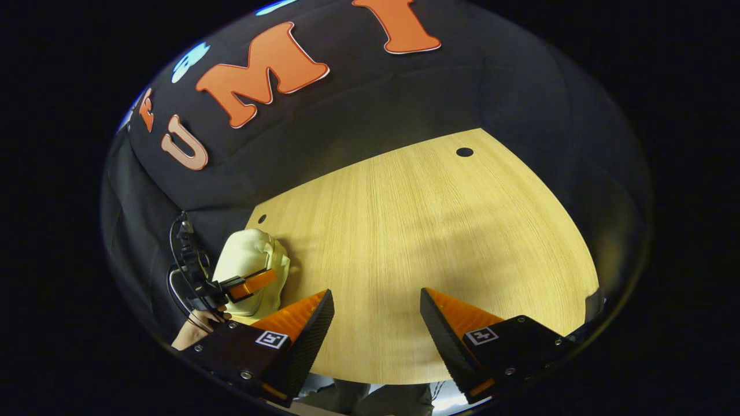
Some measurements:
The z-distance from the camera to the wooden desk @ column 439, row 242 is 0.36 m.
The point at column 515, row 240 sits 0.29 m from the camera.
In this image, the depth of the point at column 326, row 257 is roughly 0.46 m.
